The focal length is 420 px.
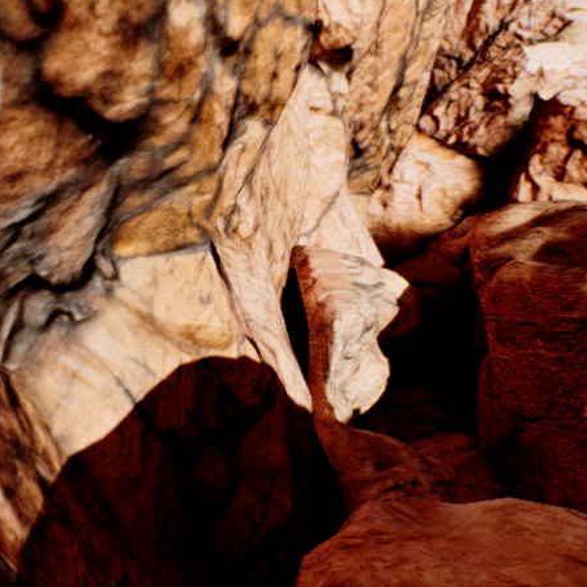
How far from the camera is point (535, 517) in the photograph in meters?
7.34

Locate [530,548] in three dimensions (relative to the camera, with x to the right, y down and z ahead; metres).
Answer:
(3.19, 3.45, 6.61)

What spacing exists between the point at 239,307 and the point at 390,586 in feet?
23.8

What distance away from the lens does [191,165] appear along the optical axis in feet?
26.6

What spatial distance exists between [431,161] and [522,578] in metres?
34.1

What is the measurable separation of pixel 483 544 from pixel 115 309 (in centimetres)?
772

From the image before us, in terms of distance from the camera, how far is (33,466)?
641 centimetres

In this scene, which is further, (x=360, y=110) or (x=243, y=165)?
(x=360, y=110)

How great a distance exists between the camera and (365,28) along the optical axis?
868 inches

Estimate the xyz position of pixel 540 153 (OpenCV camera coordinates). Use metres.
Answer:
(17.85, -10.43, 31.93)

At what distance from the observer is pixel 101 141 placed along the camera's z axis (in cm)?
625

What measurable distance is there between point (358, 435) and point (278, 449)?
309 centimetres

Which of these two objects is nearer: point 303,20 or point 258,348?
point 303,20

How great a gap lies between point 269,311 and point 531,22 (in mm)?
40406

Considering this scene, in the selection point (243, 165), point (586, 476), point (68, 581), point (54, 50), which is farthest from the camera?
point (586, 476)

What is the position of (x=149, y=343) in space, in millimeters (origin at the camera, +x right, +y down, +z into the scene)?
(-3413, 1154, 9624)

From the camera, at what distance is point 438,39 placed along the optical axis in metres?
29.1

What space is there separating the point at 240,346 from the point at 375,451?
533 cm

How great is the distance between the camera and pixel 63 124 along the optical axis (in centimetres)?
534

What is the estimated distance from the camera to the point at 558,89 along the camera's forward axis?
33798 millimetres

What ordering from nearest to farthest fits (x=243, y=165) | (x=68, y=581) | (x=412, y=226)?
1. (x=68, y=581)
2. (x=243, y=165)
3. (x=412, y=226)

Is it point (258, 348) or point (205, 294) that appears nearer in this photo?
point (205, 294)

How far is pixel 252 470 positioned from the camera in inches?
447
